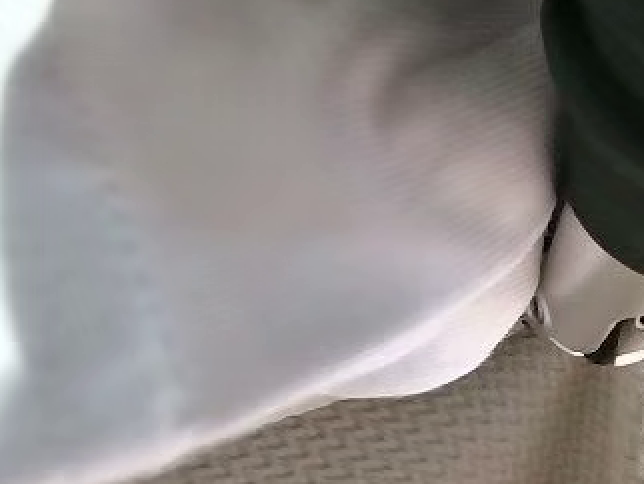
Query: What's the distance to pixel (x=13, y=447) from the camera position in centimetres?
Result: about 10.0cm
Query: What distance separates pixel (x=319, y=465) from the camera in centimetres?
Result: about 10.4cm
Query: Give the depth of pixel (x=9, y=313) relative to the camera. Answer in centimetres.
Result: about 10.5cm
